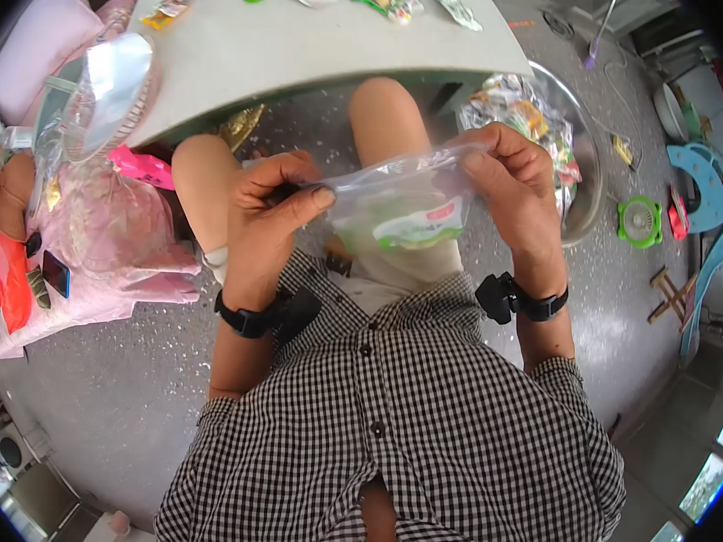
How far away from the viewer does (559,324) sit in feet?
0.808

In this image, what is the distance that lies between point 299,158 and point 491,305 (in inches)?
8.87

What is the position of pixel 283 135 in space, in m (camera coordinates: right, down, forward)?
(-0.234, -0.414, 0.746)

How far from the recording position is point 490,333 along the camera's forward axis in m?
0.878

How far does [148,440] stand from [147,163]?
48.51 inches

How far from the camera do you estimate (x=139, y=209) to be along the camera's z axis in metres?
0.425

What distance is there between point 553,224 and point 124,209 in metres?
0.663

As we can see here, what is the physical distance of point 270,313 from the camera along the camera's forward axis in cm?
27.1

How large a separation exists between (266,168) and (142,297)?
51.2cm

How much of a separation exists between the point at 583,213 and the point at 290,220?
98.4cm

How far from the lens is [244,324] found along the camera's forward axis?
0.247m

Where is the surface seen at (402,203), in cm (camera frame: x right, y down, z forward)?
(3.9, -6.5, 26.0)

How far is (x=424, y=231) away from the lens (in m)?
0.249

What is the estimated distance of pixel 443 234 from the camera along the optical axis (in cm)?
25.7

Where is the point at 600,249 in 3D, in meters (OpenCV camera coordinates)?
(1.058, -0.097, 0.873)

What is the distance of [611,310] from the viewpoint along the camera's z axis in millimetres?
907

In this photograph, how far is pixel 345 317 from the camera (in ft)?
1.166
